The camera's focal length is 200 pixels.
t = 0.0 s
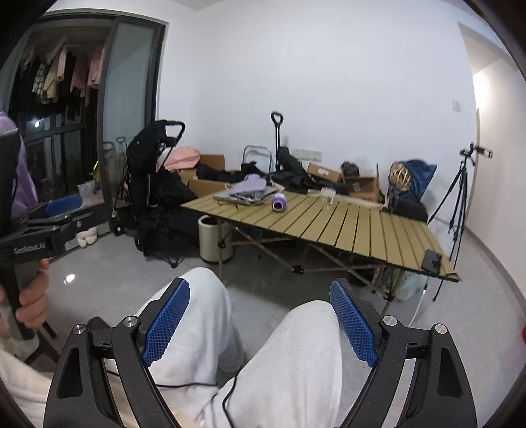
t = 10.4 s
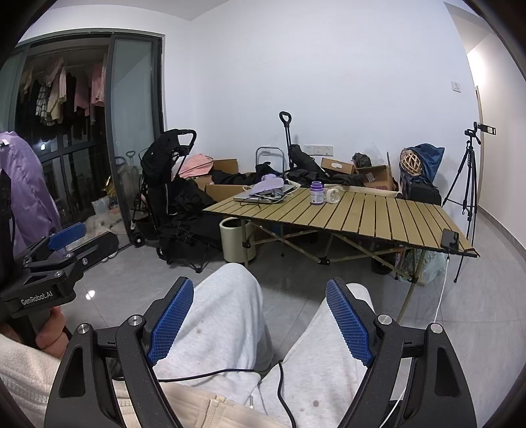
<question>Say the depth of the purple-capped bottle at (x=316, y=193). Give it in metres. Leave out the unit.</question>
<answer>0.85</answer>
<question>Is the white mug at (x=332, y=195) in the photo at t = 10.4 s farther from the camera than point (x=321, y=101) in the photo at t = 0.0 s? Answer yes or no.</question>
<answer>No</answer>
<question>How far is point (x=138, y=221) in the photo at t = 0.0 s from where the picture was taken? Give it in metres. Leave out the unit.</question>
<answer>1.15</answer>
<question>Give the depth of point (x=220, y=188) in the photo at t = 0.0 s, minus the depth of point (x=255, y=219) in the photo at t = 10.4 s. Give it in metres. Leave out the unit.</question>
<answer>0.50</answer>
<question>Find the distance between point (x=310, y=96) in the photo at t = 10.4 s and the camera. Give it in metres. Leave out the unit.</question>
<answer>1.39</answer>
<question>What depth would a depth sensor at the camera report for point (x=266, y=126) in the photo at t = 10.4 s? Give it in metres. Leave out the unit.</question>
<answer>1.67</answer>
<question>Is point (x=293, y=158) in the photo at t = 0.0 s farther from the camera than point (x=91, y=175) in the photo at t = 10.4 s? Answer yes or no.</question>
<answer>No</answer>
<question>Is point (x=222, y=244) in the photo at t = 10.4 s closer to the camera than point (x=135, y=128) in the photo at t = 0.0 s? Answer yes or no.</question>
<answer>Yes</answer>
